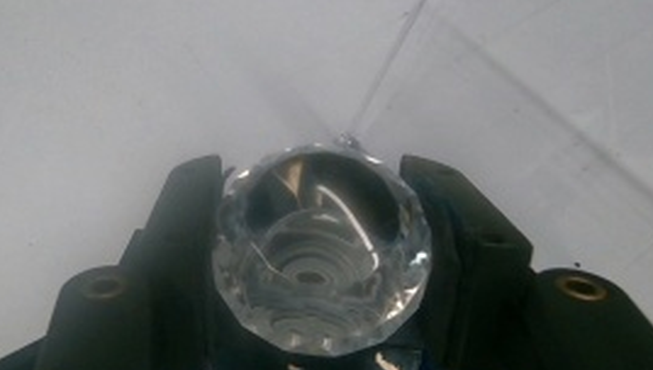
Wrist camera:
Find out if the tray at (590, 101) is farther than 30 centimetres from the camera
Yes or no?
no
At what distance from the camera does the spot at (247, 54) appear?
approx. 20.4 centimetres
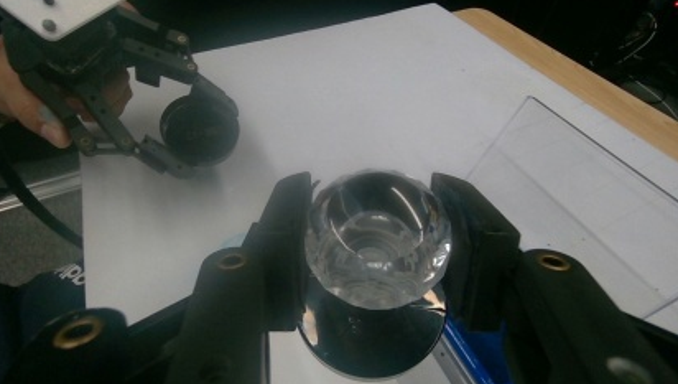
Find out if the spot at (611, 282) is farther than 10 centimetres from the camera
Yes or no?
yes
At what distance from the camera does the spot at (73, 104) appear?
approx. 23.9 centimetres
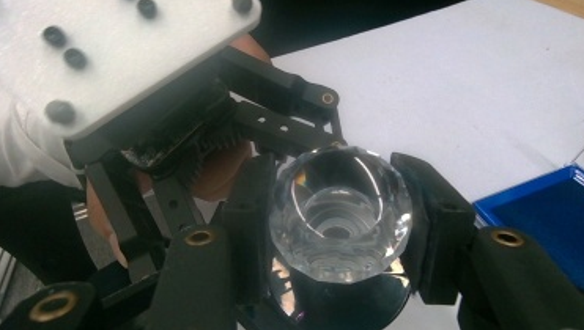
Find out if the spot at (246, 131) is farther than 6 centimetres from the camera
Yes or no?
yes
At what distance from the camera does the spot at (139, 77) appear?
approx. 8.6 centimetres
